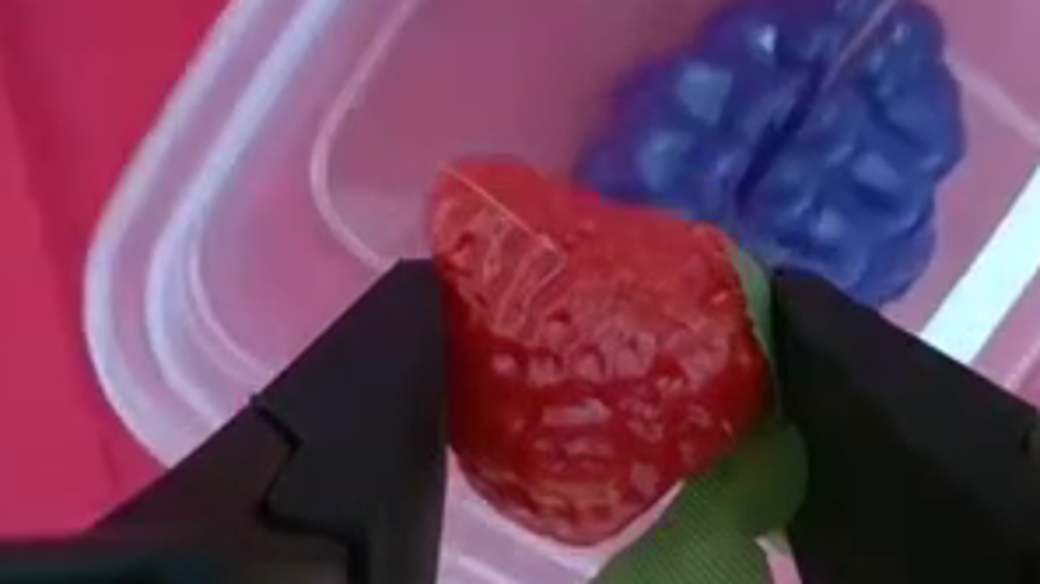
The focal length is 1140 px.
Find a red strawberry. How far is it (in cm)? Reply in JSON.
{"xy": [604, 354], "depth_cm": 9.4}
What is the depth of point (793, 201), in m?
0.153
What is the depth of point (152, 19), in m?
0.166
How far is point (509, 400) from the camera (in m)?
0.095
